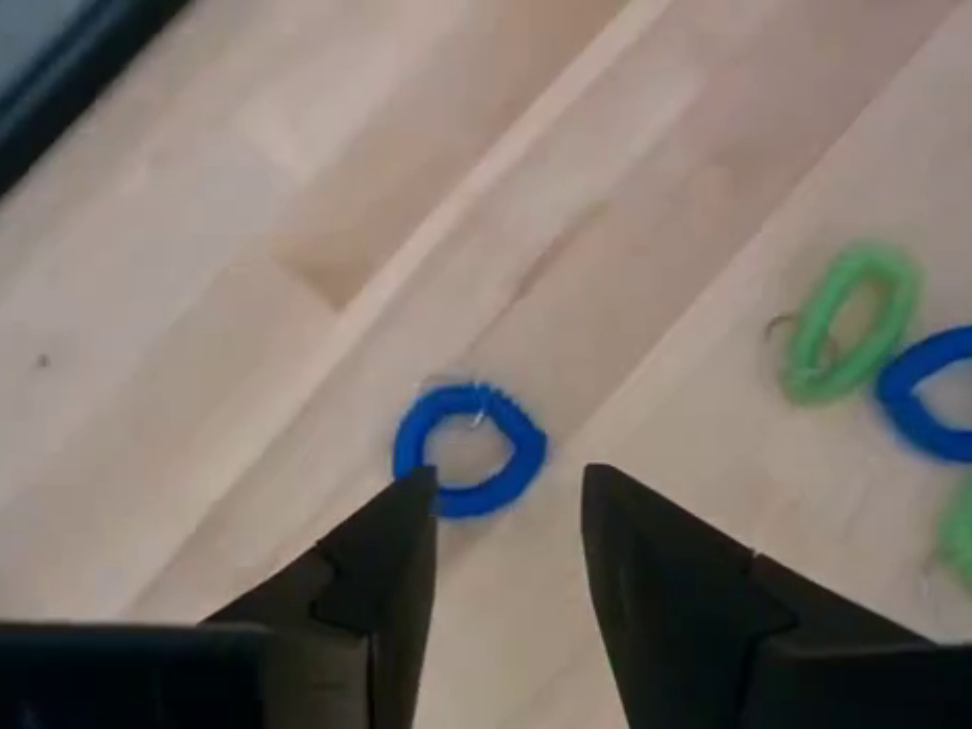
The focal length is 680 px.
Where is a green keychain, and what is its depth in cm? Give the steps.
Position in the image: (871, 261)
Edge pixels: (802, 402), (898, 251)
Apparent span = √((898 - 802)² + (402 - 251)²) = 179 px
Real span ≈ 6.4 cm
Depth = focal length × real span / apparent span = 680 × 6.4 / 179 = 24.3 cm
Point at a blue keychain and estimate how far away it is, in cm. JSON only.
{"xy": [467, 398], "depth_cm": 23.5}
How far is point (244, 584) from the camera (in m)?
0.240
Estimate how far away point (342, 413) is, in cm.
24.7
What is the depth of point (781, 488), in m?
0.223
